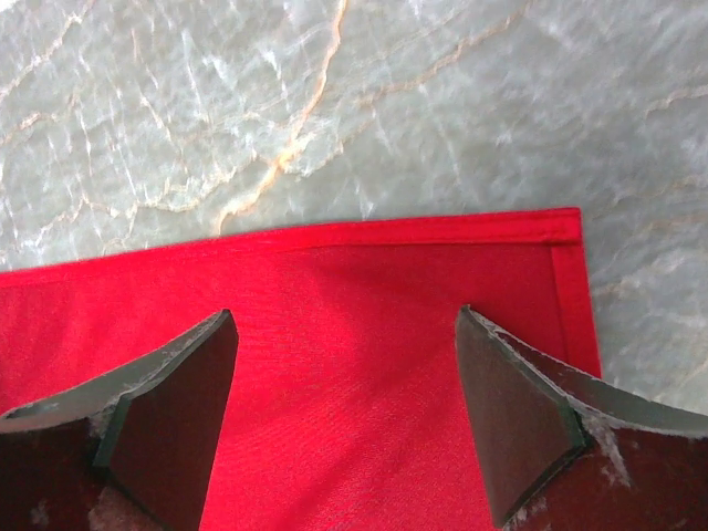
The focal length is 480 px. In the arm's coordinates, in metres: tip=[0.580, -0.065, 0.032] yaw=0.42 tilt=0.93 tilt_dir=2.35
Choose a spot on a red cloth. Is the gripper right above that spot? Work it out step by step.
Red cloth: at (344, 456)
Where the gripper would land: (372, 312)
Error right in the image ~ -0.012 m
Error up in the image ~ -0.055 m
Image right, in the arm's axes = (cos(yaw), sin(yaw)) = (cos(0.42), sin(0.42)) = (0.913, 0.408)
Image up, in the arm's axes = (-sin(yaw), cos(yaw)) = (-0.408, 0.913)
Move = error right * image right + error up * image up = -0.012 * (0.913, 0.408) + (-0.055) * (-0.408, 0.913) = (0.011, -0.055) m
New position = tip + move = (0.580, -0.065) + (0.011, -0.055) = (0.591, -0.120) m
Distance to move = sqrt(0.011**2 + (-0.055)**2) = 0.056 m
Lined up (within 0.02 m)? 0.056 >= 0.02, so no
